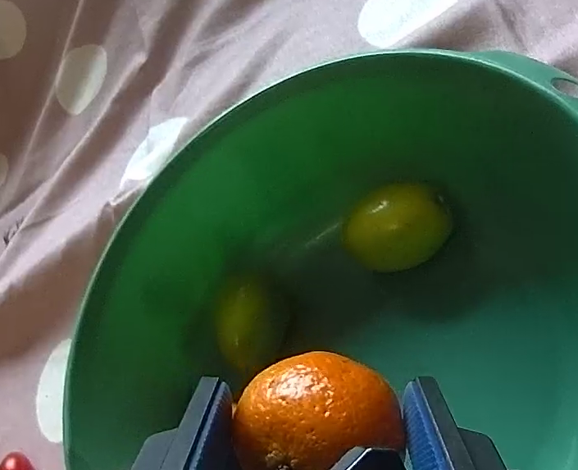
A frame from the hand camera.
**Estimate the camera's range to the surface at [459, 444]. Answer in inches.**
3.4

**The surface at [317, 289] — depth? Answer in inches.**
9.0

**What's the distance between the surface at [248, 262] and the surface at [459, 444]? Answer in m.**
0.164

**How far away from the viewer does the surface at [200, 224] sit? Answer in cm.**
22.3

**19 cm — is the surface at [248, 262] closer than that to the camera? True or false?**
False.

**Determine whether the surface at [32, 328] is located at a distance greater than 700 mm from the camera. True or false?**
False.

